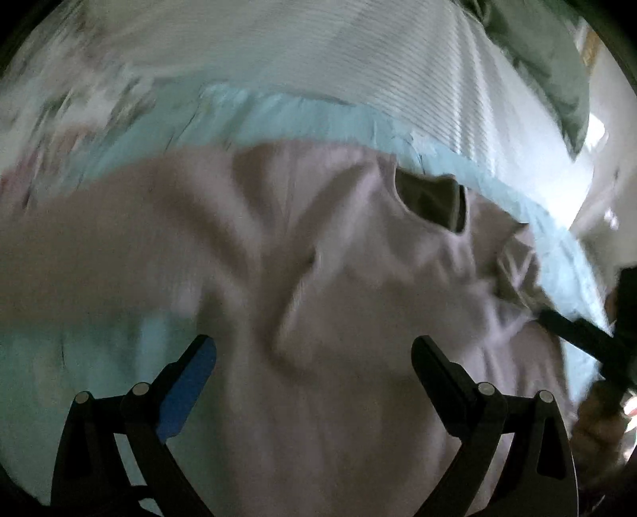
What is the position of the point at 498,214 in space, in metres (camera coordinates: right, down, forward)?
(0.326, -0.096, 0.339)

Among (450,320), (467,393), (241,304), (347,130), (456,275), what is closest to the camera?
(467,393)

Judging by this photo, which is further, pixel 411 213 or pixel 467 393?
pixel 411 213

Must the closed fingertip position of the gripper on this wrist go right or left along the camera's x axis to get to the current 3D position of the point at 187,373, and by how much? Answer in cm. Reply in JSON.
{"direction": "left", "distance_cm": 4.8}

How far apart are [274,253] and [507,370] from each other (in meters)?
0.297

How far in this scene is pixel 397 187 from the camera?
292 millimetres

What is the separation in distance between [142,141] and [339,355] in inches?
12.86

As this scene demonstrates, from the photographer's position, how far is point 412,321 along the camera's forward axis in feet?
0.642

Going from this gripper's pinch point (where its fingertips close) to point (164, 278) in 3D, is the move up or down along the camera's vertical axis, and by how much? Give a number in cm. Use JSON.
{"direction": "up", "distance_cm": 2.7}

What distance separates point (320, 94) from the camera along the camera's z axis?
0.318 metres

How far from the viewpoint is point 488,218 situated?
32.6cm

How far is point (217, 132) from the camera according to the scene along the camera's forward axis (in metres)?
0.255

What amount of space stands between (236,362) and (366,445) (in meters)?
0.108

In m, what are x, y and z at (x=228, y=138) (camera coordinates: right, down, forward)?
(-0.102, -0.156, 0.254)

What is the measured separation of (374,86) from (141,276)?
400 millimetres

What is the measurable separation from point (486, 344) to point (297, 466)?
0.216 meters

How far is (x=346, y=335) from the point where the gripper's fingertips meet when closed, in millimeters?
57

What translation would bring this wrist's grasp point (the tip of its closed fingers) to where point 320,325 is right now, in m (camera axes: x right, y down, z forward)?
(0.005, 0.007, 0.048)

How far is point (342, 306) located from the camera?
0.622 feet

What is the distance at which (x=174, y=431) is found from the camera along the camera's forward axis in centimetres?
6.1

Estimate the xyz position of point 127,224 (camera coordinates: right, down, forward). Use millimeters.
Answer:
(-174, -41, 179)

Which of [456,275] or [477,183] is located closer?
[456,275]

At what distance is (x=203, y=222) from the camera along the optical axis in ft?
0.657

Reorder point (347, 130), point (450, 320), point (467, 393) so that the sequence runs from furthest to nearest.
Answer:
point (347, 130) → point (450, 320) → point (467, 393)

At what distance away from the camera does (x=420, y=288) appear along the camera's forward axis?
21.5cm

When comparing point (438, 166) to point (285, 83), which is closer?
point (285, 83)

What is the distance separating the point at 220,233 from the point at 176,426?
16.3 centimetres
